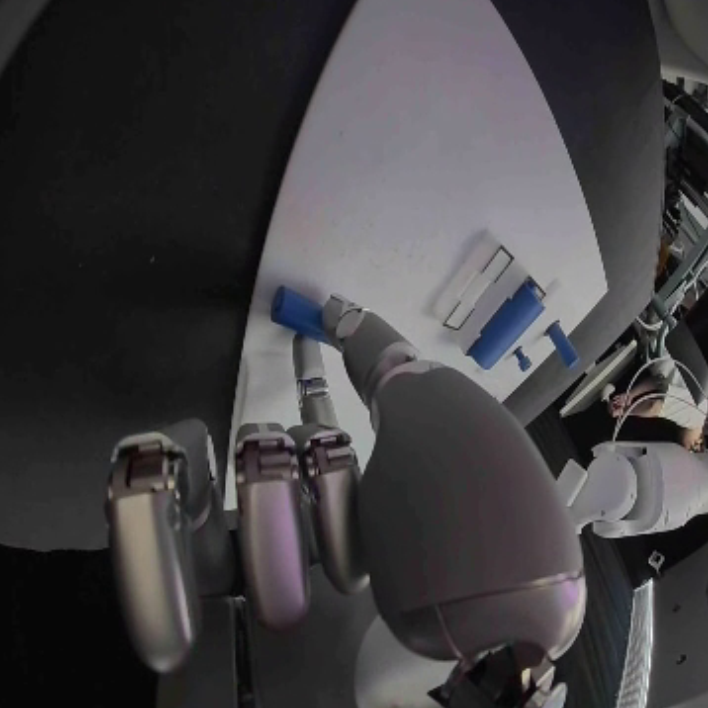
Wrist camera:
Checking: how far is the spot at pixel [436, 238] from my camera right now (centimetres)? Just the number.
14.0

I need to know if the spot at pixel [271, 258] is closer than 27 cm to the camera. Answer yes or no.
yes

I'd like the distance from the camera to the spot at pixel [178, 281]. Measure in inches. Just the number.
4.3

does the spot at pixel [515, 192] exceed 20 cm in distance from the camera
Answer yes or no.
no

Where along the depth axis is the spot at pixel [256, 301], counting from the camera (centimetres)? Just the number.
12.9

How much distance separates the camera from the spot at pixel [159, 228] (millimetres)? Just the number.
92

